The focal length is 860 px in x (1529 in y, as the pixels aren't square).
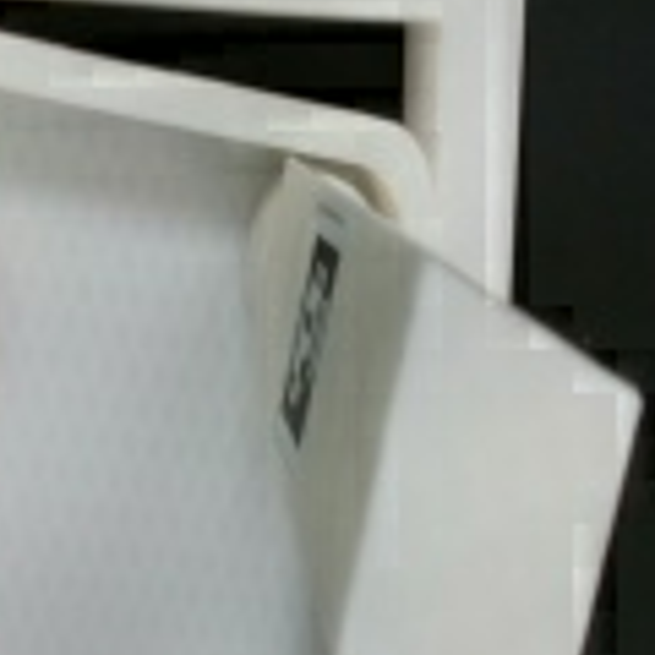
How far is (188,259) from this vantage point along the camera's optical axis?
22.7 cm

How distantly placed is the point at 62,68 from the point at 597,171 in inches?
5.77

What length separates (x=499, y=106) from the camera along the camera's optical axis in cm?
21.2

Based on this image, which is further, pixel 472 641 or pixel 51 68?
pixel 51 68

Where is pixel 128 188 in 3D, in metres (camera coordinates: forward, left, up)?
(0.222, 0.052, 0.020)

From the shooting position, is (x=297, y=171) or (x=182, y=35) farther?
(x=182, y=35)

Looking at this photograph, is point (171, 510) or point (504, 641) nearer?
point (504, 641)

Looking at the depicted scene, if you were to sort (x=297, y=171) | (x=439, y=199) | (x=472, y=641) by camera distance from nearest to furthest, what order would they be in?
(x=472, y=641) → (x=297, y=171) → (x=439, y=199)

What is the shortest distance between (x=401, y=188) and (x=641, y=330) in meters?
0.088

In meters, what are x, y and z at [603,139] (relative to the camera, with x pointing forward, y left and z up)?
(0.248, -0.077, 0.029)

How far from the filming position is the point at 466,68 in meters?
0.210

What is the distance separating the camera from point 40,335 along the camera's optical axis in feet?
0.726

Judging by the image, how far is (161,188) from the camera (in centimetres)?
22.4

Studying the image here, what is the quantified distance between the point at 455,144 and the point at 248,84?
5.4 centimetres

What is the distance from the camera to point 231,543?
0.773 ft

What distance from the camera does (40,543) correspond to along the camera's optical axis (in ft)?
0.741

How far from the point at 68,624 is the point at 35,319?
0.157ft

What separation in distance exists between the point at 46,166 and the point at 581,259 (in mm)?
148

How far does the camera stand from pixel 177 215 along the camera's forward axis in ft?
0.739

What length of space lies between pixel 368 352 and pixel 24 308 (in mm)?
133

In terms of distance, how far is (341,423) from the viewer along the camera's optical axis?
12.2 centimetres

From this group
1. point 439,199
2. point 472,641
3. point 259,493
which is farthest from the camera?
point 259,493

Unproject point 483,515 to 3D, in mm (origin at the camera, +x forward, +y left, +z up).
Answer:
(108, -19, -13)
